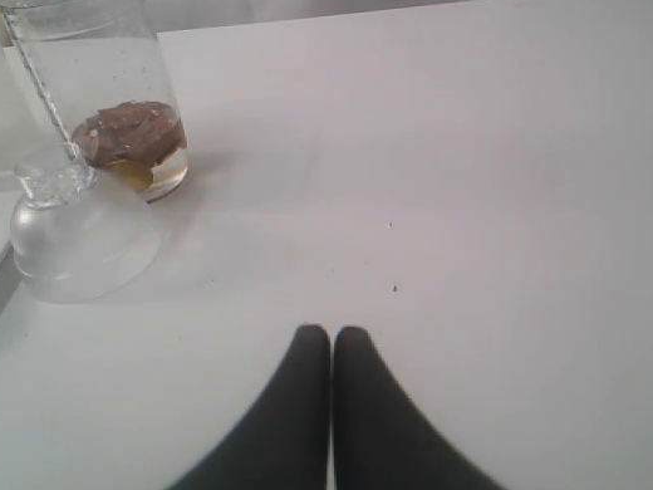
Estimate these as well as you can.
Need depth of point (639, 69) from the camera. around 51 cm
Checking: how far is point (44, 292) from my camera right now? around 39 cm
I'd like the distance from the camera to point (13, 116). around 53 cm
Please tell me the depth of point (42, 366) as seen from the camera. around 35 cm
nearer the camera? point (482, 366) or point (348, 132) point (482, 366)
